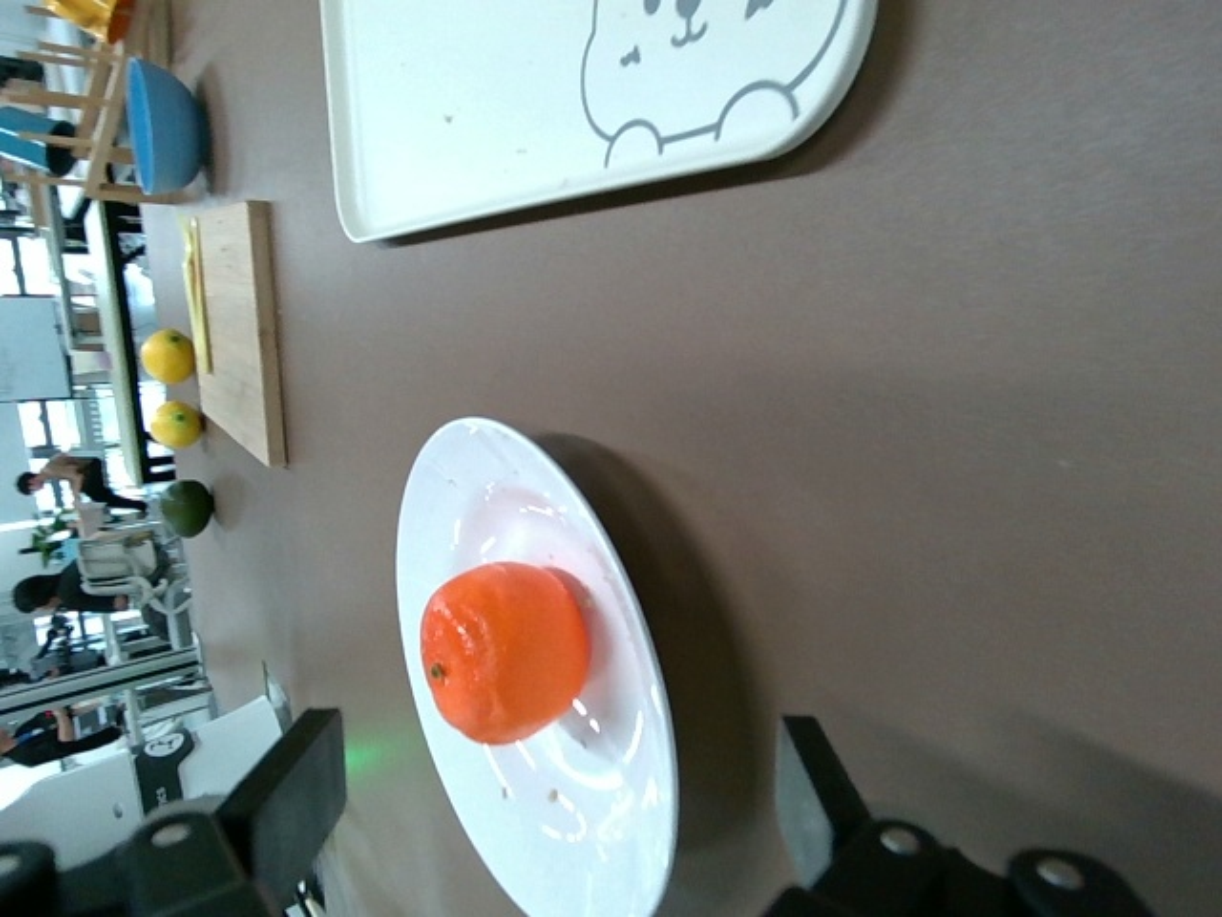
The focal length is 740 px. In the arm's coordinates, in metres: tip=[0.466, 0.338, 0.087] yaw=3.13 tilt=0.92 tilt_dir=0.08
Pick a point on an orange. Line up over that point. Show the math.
Orange: at (503, 629)
Where the gripper would land: (830, 622)
Gap right in the picture ≈ -0.115 m
Gap up in the picture ≈ -0.026 m
Picture right, in the arm's axes = (cos(yaw), sin(yaw)) = (cos(3.13), sin(3.13)) = (-1.000, 0.012)
Picture up, in the arm's axes = (-sin(yaw), cos(yaw)) = (-0.012, -1.000)
Move = gap right × picture right + gap up × picture up = -0.115 × (-1.000, 0.012) + (-0.026) × (-0.012, -1.000) = (0.115, 0.025) m
Target = tip + move = (0.466, 0.338) + (0.115, 0.025) = (0.581, 0.363) m
Distance to move = √(0.115² + 0.025²) = 0.118 m
Lined up before the move (within 0.02 m)? 0.118 ≥ 0.02, so no
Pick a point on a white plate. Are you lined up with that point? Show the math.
White plate: at (566, 810)
Where the gripper would land: (830, 622)
Gap right in the picture ≈ -0.132 m
Gap up in the picture ≈ -0.134 m
Picture right, in the arm's axes = (cos(yaw), sin(yaw)) = (cos(3.13), sin(3.13)) = (-1.000, 0.012)
Picture up, in the arm's axes = (-sin(yaw), cos(yaw)) = (-0.012, -1.000)
Move = gap right × picture right + gap up × picture up = -0.132 × (-1.000, 0.012) + (-0.134) × (-0.012, -1.000) = (0.134, 0.132) m
Target = tip + move = (0.466, 0.338) + (0.134, 0.132) = (0.600, 0.470) m
Distance to move = √(0.134² + 0.132²) = 0.188 m
Lined up (within 0.02 m)? 0.188 ≥ 0.02, so no
